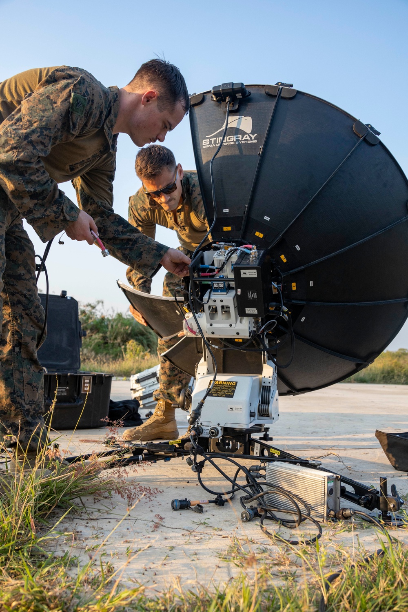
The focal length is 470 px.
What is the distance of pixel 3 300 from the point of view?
2.81 metres

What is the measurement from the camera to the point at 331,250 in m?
3.02

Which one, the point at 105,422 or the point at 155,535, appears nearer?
the point at 155,535

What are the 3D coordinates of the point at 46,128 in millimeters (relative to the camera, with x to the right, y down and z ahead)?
(-778, -876, 2324)

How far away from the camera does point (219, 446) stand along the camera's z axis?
2.87m

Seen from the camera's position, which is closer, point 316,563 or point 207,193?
point 316,563

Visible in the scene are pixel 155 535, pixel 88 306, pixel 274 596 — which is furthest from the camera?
pixel 88 306

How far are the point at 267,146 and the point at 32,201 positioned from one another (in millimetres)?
1577

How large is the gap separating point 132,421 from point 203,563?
3817 mm

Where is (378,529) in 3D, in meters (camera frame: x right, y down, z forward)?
(0.79, 1.01, 2.13)

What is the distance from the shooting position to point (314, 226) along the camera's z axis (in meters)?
3.02

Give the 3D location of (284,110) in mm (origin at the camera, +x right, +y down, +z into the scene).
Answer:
(539, -1299, 3137)

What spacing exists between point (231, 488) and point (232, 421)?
1.35ft

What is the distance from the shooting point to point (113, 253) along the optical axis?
10.4 feet

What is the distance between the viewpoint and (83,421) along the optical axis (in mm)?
5168

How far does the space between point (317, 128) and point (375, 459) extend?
255cm

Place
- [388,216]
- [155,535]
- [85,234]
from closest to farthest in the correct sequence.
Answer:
[155,535] < [85,234] < [388,216]

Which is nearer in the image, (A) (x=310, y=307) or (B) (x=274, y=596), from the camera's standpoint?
(B) (x=274, y=596)

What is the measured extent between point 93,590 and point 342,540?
108 centimetres

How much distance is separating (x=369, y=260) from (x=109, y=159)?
71.8 inches

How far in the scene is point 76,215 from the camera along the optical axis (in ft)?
8.24

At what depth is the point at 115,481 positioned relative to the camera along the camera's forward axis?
104 inches

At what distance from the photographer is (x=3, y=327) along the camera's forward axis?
9.13 feet
